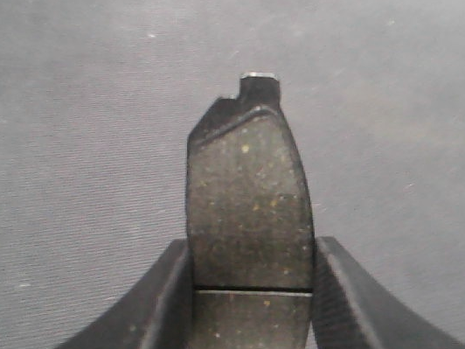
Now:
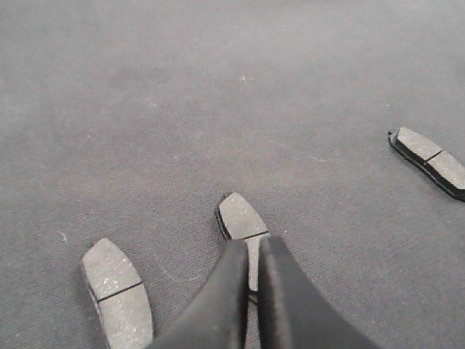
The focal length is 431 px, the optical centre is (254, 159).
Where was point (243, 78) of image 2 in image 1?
[391, 22]
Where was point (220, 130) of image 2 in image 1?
[360, 72]
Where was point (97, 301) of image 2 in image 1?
hidden
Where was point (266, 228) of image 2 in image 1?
[389, 178]
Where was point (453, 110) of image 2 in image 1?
out of view
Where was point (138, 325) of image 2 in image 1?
hidden
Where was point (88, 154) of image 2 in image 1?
[234, 68]
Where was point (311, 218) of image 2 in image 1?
[438, 178]
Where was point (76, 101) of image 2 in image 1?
[228, 14]
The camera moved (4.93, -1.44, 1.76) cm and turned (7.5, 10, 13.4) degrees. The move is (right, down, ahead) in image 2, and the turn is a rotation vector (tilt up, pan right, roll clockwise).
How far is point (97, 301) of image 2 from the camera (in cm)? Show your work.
Match in image 1: hidden, so can't triangulate
Depth by eye: about 30.7 cm
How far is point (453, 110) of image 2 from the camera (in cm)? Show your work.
Match in image 1: out of view, so can't triangulate
Depth by eye: about 54.2 cm
